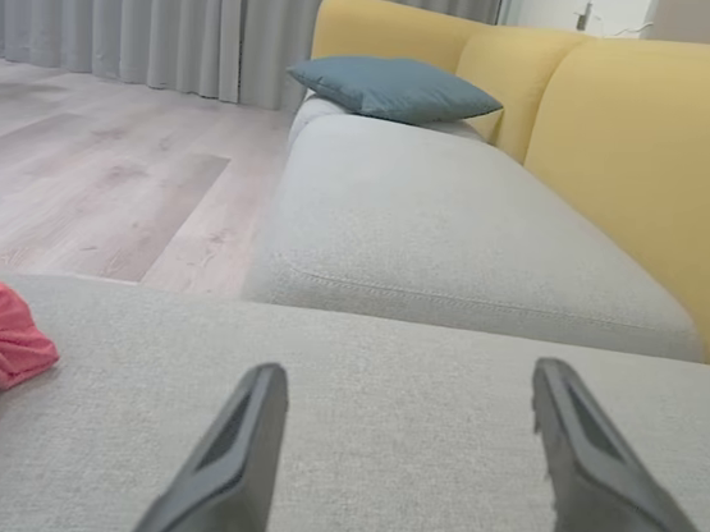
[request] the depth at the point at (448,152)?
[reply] 137.7 cm
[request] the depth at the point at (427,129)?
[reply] 178.5 cm
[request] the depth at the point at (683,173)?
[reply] 93.3 cm
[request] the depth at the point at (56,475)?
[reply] 28.9 cm
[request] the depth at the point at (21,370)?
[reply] 35.2 cm
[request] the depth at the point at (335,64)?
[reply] 190.9 cm
